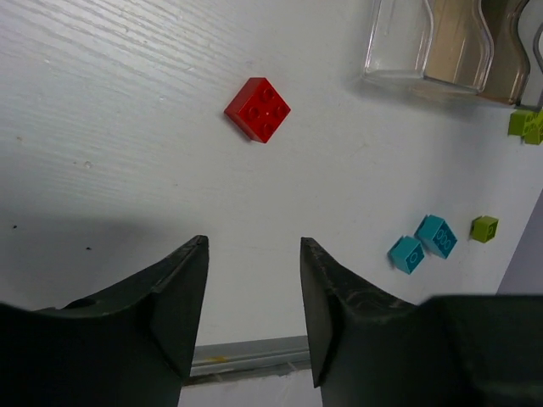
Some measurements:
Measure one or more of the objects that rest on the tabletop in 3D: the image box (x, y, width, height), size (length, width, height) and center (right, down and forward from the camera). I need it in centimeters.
- red toy brick: [225, 78, 66, 65]; [3.4, 3.2, 2.2]; [-1.2, -6.4, 23.1] cm

